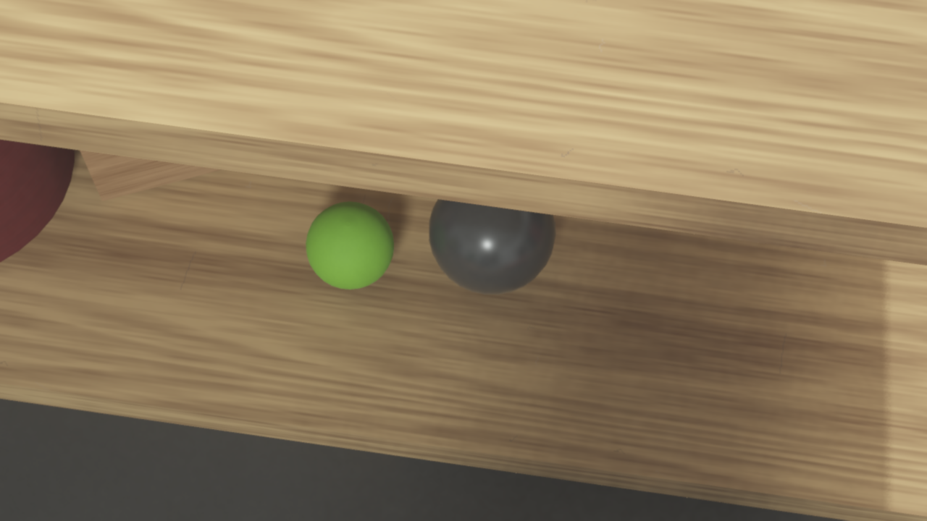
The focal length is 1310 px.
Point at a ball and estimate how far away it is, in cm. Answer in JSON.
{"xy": [489, 245], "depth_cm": 39.0}
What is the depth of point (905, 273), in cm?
42.9
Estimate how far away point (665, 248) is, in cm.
43.1
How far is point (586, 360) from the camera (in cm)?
41.2
